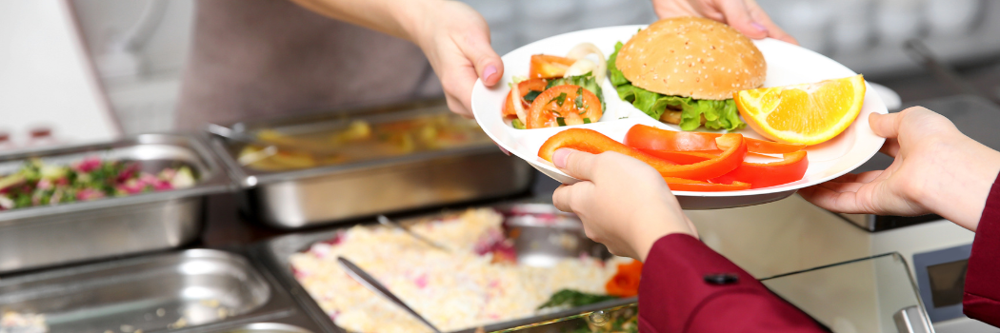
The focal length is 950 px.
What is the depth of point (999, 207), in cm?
49.5
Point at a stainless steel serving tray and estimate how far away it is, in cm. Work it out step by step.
Position in the image: (369, 176)
Opposite edges: (234, 179), (531, 170)
Span in the image = sqrt((531 - 234)**2 + (179 - 170)**2) = 297 px
Physical span ~ 25.9 cm
Depth = focal length * physical span / span in the image = 950 * 25.9 / 297 = 82.8 cm
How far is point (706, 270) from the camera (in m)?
0.46
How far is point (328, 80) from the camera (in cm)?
107.9
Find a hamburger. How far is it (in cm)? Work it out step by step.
Position in the image: (688, 71)
Opposite edges: (608, 67), (764, 75)
Span in the image = sqrt((764 - 608)**2 + (75 - 67)**2) = 156 px
Physical span ~ 10.9 cm
Depth = focal length * physical span / span in the image = 950 * 10.9 / 156 = 66.4 cm
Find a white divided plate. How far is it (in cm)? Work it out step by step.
Position in the image: (628, 115)
Opposite edges: (472, 97), (883, 139)
Span in the image = sqrt((883 - 472)**2 + (139 - 97)**2) = 413 px
Physical span ~ 27.6 cm
Depth = focal length * physical span / span in the image = 950 * 27.6 / 413 = 63.5 cm
